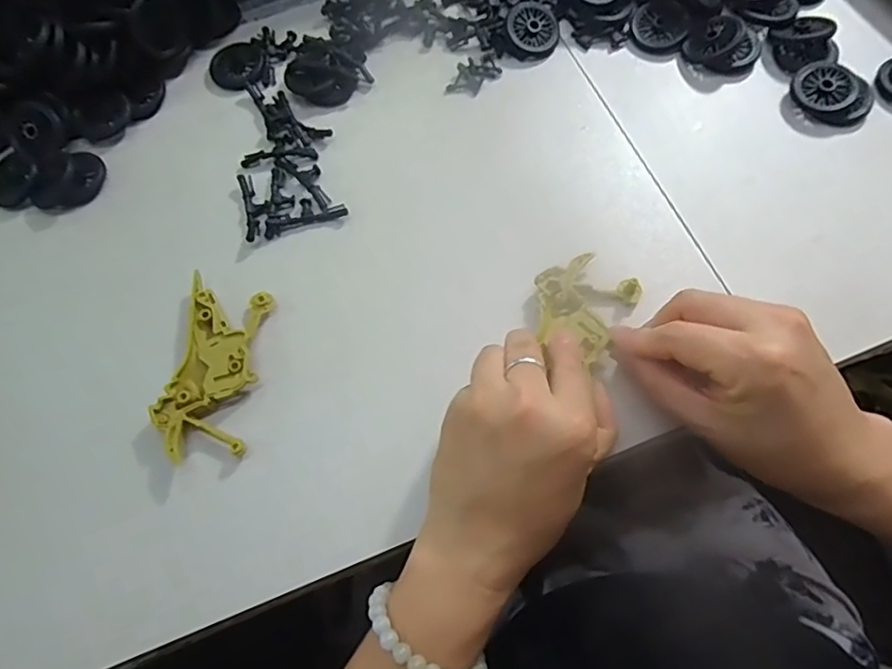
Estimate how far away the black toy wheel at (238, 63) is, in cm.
39.8
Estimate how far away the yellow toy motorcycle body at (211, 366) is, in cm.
31.5
